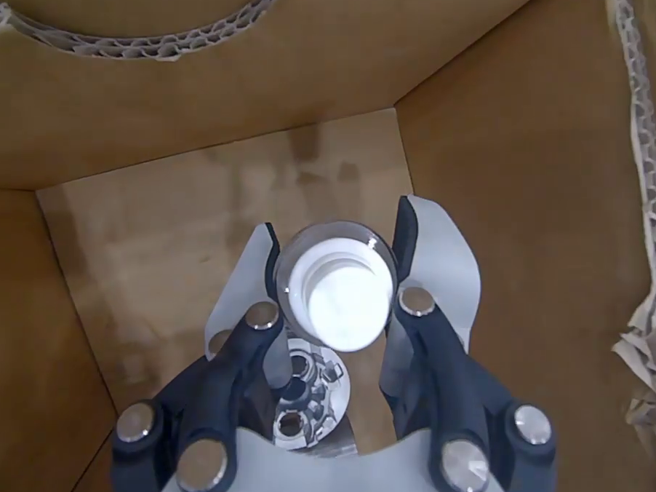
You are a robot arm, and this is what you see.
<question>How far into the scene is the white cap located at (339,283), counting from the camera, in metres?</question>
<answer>0.087 m, roughly.</answer>
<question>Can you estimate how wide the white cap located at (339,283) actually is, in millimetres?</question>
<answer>About 27 mm, judging by the image.</answer>
